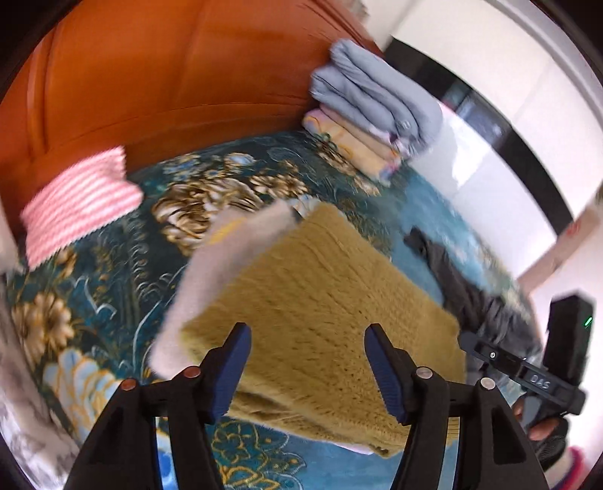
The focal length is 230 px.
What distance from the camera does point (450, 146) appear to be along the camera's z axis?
1.261 meters

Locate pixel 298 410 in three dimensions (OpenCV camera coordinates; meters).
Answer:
(-0.003, 0.103, 0.141)

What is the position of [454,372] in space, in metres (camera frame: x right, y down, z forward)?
(0.180, 0.128, 0.213)

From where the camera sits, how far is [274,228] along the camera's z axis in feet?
0.743

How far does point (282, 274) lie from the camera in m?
0.180

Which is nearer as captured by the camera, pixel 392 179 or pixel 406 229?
pixel 406 229

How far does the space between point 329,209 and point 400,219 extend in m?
0.576

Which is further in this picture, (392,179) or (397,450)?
(392,179)

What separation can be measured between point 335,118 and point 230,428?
3.001 feet

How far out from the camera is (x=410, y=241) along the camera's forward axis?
0.628 m

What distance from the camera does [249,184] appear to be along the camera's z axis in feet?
1.555

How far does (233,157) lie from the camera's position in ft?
1.681

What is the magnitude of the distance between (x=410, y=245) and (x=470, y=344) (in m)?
0.503

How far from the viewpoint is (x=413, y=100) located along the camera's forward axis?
0.518 m

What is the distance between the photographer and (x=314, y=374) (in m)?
0.153

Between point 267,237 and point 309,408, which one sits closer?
point 309,408

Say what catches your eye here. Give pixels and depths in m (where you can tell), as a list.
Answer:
- orange headboard (170, 68)
- bed (113, 271): 0.232 m
- pale pink garment (222, 264): 0.186 m

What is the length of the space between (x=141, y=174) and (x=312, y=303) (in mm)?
424
